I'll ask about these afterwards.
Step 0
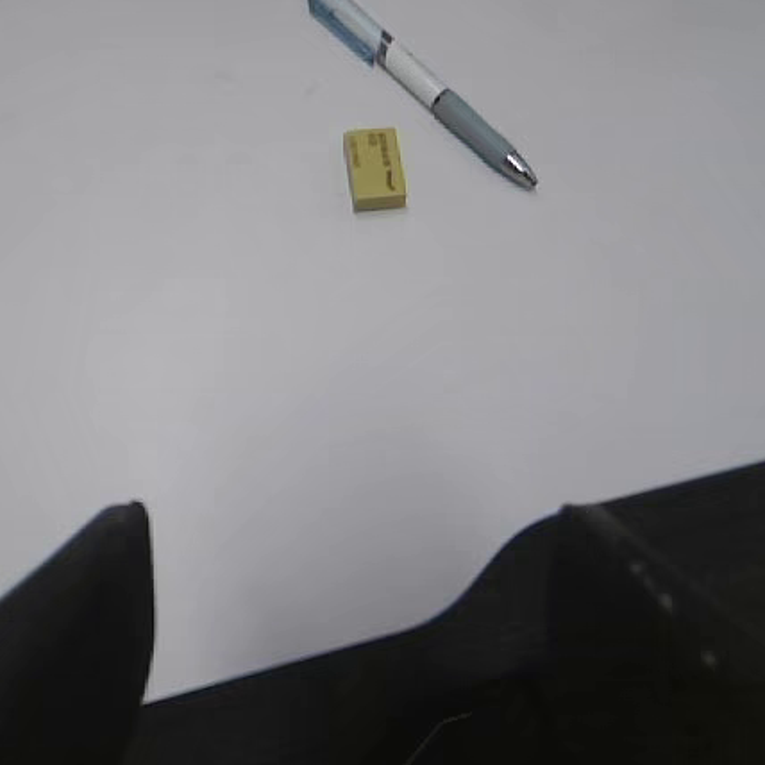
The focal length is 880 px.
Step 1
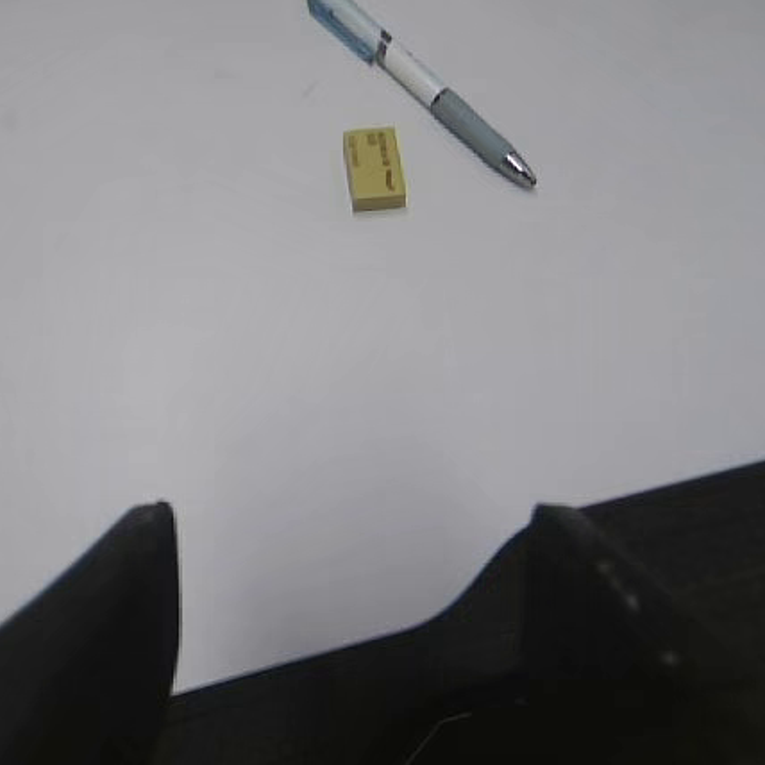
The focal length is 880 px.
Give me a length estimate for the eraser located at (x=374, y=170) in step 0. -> Around 3.4 centimetres
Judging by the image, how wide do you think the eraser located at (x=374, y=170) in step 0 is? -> Around 2.2 centimetres
